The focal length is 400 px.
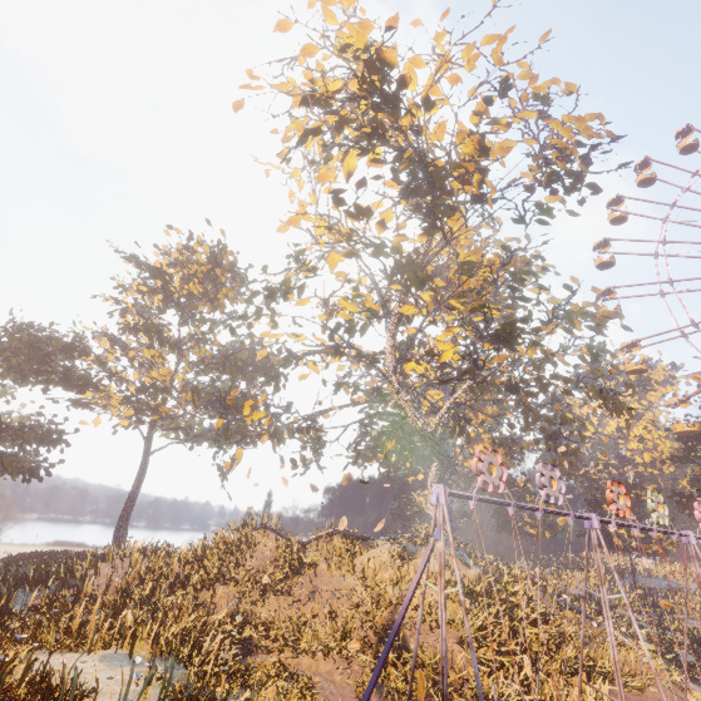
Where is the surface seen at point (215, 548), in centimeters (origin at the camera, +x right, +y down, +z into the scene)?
(-723, 1045, 2135)

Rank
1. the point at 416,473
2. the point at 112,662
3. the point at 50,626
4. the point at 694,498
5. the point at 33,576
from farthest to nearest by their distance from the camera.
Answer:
the point at 416,473 > the point at 694,498 > the point at 33,576 > the point at 50,626 > the point at 112,662

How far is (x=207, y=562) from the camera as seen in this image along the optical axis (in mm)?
20196

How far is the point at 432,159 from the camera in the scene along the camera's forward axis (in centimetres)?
1662

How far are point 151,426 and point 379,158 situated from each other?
112ft

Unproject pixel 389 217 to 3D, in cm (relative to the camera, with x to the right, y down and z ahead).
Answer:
(202, -711, 2120)

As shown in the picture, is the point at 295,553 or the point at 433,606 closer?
the point at 433,606

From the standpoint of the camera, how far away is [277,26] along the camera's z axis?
14.9m

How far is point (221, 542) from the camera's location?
2278 centimetres

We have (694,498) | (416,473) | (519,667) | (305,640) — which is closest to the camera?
(519,667)

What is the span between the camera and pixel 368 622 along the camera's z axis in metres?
16.9

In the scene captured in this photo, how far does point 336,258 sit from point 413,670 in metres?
17.7

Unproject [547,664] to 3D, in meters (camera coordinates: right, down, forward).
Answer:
(7.62, 12.15, 16.35)

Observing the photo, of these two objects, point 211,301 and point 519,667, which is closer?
point 519,667

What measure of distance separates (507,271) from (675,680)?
2006 cm

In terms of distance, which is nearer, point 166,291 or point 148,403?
point 148,403

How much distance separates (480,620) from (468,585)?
53.8 inches

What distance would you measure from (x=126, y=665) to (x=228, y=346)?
130 feet

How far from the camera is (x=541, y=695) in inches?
549

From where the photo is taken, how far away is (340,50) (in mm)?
13932

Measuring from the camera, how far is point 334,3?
13678 mm

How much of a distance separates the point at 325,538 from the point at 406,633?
8.05 meters

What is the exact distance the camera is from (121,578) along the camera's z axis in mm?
18954
